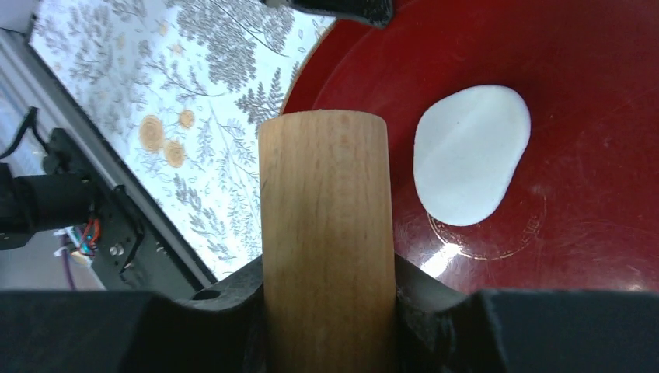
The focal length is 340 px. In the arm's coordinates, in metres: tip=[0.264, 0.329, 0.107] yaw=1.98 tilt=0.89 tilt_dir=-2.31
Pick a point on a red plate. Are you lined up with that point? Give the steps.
Red plate: at (568, 236)
Where the gripper would land if it went straight down: (396, 204)
Gap right in the picture ≈ 0.103 m
Gap up in the picture ≈ -0.014 m
Picture right, in the arm's axes = (cos(yaw), sin(yaw)) = (cos(1.98), sin(1.98)) = (-0.398, 0.917)
Picture up, in the arm's axes = (-sin(yaw), cos(yaw)) = (-0.917, -0.398)
Move = gap right · picture right + gap up · picture up = 0.103 · (-0.398, 0.917) + (-0.014) · (-0.917, -0.398) = (-0.028, 0.100) m
Goal = tip + move = (0.264, 0.329) + (-0.028, 0.100) = (0.236, 0.429) m
Length of the move = √((-0.028)² + 0.100²) = 0.104 m
Lined up (within 0.02 m)? 0.104 ≥ 0.02, so no
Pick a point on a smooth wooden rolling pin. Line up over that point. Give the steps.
Smooth wooden rolling pin: at (323, 155)
Where the gripper would land if it went straight down: (396, 204)
Gap right in the picture ≈ 0.031 m, ignoring height (the point only appears left of the landing spot because of the viewpoint)
Gap up in the picture ≈ 0.032 m
Picture right, in the arm's axes = (cos(yaw), sin(yaw)) = (cos(1.98), sin(1.98)) = (-0.398, 0.917)
Picture up, in the arm's axes = (-sin(yaw), cos(yaw)) = (-0.917, -0.398)
Move = gap right · picture right + gap up · picture up = 0.031 · (-0.398, 0.917) + 0.032 · (-0.917, -0.398) = (-0.042, 0.016) m
Goal = tip + move = (0.264, 0.329) + (-0.042, 0.016) = (0.222, 0.345) m
Length of the move = √((-0.042)² + 0.016²) = 0.045 m
Lined up before the move (within 0.02 m)? 0.045 ≥ 0.02, so no
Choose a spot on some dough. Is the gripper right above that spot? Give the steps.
Dough: at (474, 126)
Where the gripper would land if it went straight down: (396, 204)
Gap right in the picture ≈ 0.051 m
Gap up in the picture ≈ 0.052 m
Picture right, in the arm's axes = (cos(yaw), sin(yaw)) = (cos(1.98), sin(1.98)) = (-0.398, 0.917)
Picture up, in the arm's axes = (-sin(yaw), cos(yaw)) = (-0.917, -0.398)
Move = gap right · picture right + gap up · picture up = 0.051 · (-0.398, 0.917) + 0.052 · (-0.917, -0.398) = (-0.068, 0.026) m
Goal = tip + move = (0.264, 0.329) + (-0.068, 0.026) = (0.196, 0.355) m
Length of the move = √((-0.068)² + 0.026²) = 0.073 m
Lined up (within 0.02 m)? 0.073 ≥ 0.02, so no
